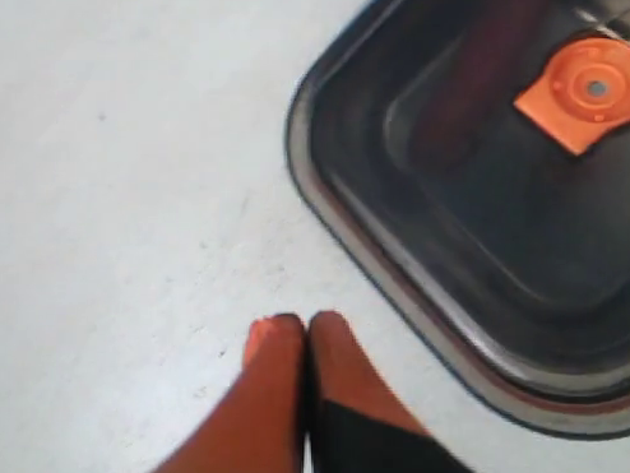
Camera-to-surface at (482, 196) range in millimeters? Roughly is fine. Answer in JSON. Answer: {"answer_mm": 275}
Estimate the distance between the camera and the surface at (82, 423). (in millimeters) Roughly is fine. Answer in JSON. Answer: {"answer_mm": 350}
Tell me how far into the scene the surface at (190, 464) sits, measured from the camera. (in millimeters) Roughly is fine. Answer in JSON. Answer: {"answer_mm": 71}
